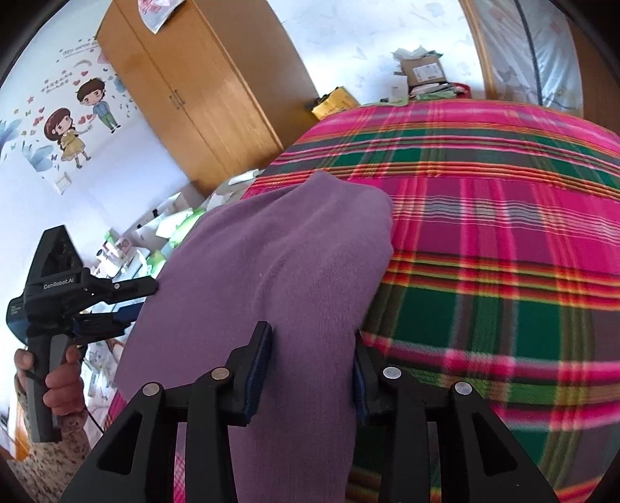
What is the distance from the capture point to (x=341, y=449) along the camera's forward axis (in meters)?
0.08

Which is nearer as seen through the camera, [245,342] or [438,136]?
[245,342]

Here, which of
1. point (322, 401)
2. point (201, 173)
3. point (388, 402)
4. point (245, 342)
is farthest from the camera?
point (201, 173)

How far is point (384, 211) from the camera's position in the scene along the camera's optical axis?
0.16m

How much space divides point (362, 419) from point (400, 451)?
24 mm

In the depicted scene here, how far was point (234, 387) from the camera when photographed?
0.239ft

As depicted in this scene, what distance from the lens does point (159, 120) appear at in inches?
39.51

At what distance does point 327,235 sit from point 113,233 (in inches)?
57.51

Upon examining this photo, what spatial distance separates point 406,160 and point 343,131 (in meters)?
0.18

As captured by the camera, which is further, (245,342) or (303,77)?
(303,77)

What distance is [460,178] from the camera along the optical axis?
18.4 centimetres

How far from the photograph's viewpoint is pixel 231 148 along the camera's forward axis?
41.19 inches

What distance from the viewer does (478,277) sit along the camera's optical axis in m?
0.12

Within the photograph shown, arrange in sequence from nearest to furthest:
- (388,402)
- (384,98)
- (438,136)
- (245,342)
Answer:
(388,402)
(245,342)
(438,136)
(384,98)

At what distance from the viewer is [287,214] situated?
0.18 metres

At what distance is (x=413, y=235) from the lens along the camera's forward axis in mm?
169

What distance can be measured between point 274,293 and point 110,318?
0.21m

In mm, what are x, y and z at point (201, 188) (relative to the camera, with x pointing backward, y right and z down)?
(-1434, -727, -521)

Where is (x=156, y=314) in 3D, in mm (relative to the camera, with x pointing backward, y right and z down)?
(-170, -129, 41)

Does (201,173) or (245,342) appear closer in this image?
(245,342)

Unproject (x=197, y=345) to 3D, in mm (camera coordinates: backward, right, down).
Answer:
(-138, -73, 52)

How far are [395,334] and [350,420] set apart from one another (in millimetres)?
61

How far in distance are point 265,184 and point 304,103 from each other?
3.426 ft
